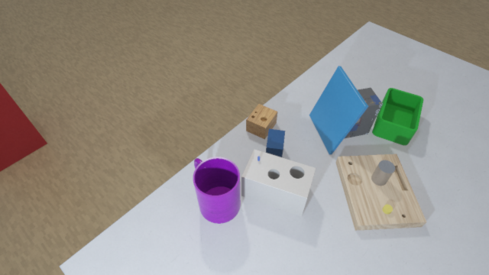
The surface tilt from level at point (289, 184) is 0 deg.
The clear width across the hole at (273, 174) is 24 millimeters.
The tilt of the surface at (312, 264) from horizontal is 0 deg.
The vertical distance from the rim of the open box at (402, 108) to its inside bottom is 48 millimeters.
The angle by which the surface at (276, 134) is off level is 0 deg.
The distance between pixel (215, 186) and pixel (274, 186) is 141 millimeters.
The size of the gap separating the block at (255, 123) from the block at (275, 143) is 16 millimeters.
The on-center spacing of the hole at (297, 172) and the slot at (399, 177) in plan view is 226 millimeters.
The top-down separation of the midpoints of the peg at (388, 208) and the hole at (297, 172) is 185 millimeters.
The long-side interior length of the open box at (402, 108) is 115 millimeters.
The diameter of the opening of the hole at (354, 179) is 31 millimeters.
